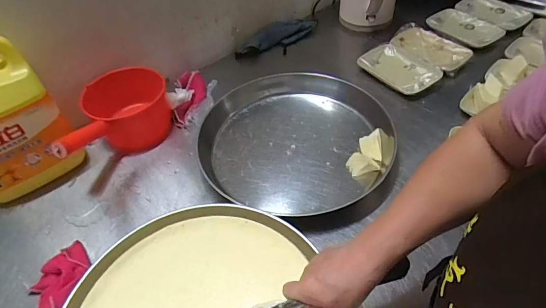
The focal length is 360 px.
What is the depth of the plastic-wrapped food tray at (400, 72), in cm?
88.4
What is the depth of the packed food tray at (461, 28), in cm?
100.5
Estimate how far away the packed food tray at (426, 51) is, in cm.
93.9
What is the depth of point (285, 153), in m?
0.713
